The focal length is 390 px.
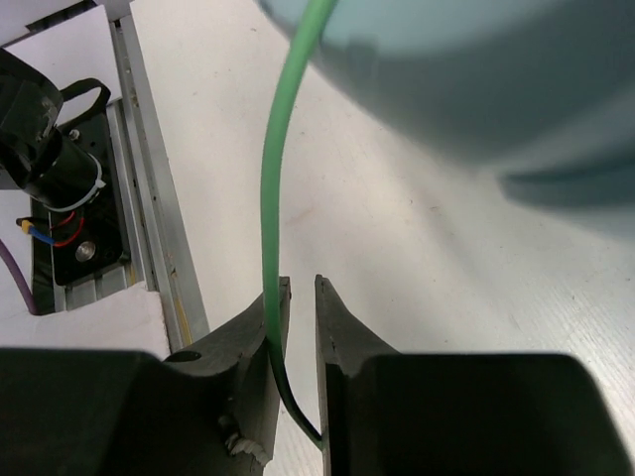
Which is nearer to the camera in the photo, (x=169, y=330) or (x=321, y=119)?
(x=169, y=330)

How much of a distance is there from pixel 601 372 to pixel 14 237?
0.52 meters

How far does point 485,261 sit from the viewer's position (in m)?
0.29

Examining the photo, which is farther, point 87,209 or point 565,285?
point 87,209

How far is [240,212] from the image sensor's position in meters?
0.35

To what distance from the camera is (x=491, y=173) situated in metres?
0.31

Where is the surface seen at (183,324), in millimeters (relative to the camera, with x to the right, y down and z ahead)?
(-112, 67, 322)

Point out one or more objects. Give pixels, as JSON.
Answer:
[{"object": "blurred blue cup", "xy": [476, 69]}, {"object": "thin green cable", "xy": [274, 149]}]

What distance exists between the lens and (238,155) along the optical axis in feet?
1.22

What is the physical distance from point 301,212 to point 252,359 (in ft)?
0.86

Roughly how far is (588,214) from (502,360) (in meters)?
0.31

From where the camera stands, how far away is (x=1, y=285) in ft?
1.20

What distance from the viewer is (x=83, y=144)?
0.41 meters

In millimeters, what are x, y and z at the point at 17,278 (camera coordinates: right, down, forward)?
(-256, 29, 327)

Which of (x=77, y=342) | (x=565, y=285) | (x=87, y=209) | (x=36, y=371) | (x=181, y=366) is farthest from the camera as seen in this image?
(x=87, y=209)

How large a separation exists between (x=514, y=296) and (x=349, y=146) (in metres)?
0.18

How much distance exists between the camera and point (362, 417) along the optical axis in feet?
0.11

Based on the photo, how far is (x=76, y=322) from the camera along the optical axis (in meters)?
0.33
